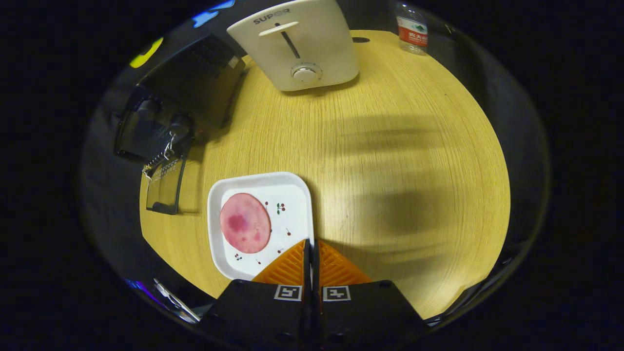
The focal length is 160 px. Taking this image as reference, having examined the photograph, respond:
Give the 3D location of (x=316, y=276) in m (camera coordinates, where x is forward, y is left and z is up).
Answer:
(0.082, 0.000, -0.073)

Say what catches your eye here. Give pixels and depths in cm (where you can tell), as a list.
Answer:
- table (390, 146): 15.1 cm
- white plate (298, 195): 16.0 cm
- black toaster oven (190, 92)

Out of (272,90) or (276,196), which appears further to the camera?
(272,90)

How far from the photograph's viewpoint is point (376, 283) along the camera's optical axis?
6.2 cm

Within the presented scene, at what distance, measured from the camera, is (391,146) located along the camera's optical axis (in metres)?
0.151

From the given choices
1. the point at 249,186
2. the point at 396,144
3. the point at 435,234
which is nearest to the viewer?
the point at 435,234

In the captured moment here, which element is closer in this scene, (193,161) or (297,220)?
(297,220)

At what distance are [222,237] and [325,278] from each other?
162 millimetres

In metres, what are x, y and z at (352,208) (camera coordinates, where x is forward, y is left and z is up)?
(0.144, -0.034, -0.034)

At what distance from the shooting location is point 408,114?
0.155 m

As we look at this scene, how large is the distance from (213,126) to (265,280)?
254mm

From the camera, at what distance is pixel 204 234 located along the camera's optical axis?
18.7cm

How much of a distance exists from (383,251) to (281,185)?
5.18 inches

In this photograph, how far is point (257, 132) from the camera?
207 mm

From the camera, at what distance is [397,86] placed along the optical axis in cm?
17.1

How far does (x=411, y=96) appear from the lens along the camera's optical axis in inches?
6.32

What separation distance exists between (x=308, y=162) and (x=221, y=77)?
10.28 inches

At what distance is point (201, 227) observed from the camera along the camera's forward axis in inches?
7.55
